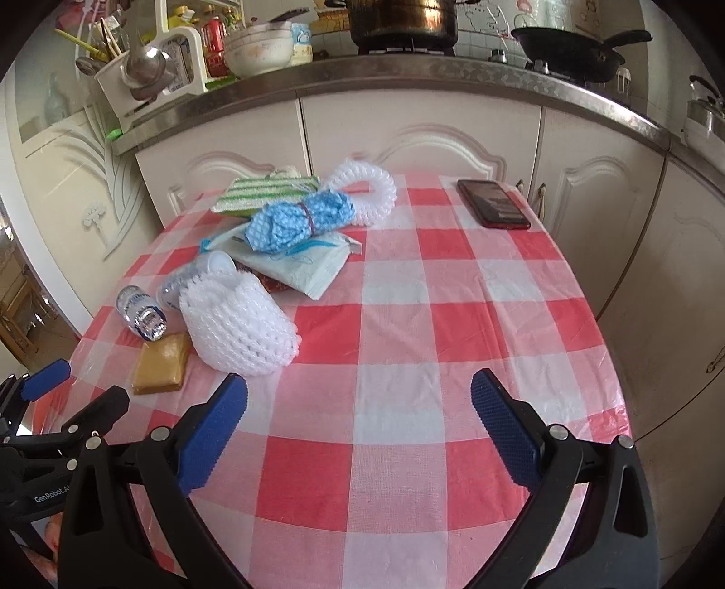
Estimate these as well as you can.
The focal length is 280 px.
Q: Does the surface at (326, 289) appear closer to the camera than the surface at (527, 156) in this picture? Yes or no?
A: Yes.
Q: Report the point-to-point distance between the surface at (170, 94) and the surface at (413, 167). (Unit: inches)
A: 19.1 inches.
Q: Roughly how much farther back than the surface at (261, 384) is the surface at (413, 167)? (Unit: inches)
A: 9.9 inches.
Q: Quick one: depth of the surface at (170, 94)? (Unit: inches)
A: 12.7 inches.
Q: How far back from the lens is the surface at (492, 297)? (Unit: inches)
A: 8.8 inches.
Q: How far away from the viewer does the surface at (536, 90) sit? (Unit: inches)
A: 11.0 inches.
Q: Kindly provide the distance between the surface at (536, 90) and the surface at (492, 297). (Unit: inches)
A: 14.6 inches.
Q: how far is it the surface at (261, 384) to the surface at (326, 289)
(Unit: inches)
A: 4.1 inches.
